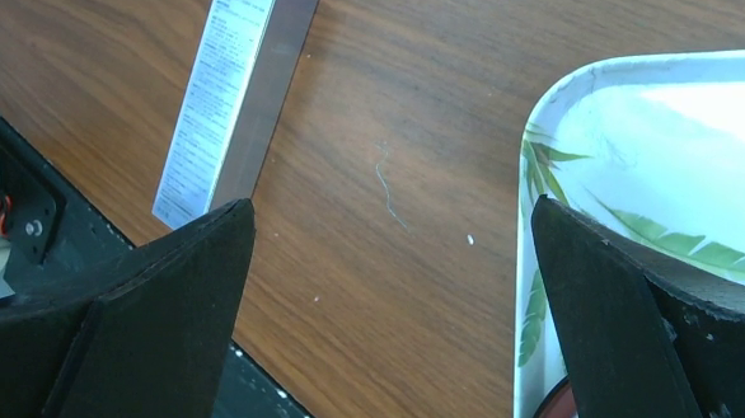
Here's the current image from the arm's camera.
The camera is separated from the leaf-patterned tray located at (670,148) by twenty-two centimetres.
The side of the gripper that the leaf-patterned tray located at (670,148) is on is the right.
